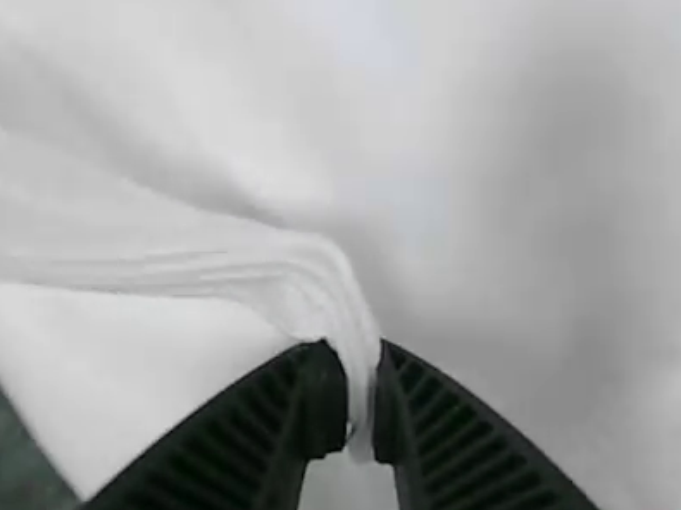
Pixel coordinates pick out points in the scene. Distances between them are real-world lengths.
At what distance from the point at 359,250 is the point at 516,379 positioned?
4.0cm

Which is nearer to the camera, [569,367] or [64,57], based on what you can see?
[64,57]

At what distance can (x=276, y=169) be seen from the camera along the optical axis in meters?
0.129

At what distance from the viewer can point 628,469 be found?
148 mm

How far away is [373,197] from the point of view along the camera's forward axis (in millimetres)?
133

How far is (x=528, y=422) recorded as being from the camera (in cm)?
14.8

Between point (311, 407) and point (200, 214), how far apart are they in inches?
1.41

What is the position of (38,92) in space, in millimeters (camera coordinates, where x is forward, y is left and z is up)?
(118, 44, 24)

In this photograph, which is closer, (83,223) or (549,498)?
(549,498)

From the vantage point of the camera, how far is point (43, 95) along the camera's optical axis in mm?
118

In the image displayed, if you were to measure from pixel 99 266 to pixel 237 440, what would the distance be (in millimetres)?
39

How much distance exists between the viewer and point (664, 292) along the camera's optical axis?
0.141 metres

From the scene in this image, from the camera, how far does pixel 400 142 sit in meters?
0.131

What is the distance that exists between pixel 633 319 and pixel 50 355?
10.2 cm

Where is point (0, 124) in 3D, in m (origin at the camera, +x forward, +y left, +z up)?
(0.118, 0.049, 0.019)

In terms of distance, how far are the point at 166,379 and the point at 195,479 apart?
4.0cm

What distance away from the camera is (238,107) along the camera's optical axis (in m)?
0.125

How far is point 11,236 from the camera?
12.1 centimetres

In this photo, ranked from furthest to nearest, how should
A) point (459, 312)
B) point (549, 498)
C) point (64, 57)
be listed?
1. point (459, 312)
2. point (64, 57)
3. point (549, 498)

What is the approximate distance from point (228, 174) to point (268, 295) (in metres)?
0.021

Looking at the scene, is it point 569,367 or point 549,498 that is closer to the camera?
point 549,498

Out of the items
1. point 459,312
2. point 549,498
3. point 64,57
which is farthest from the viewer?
point 459,312

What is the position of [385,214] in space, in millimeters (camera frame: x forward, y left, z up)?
(135, -8, 7)
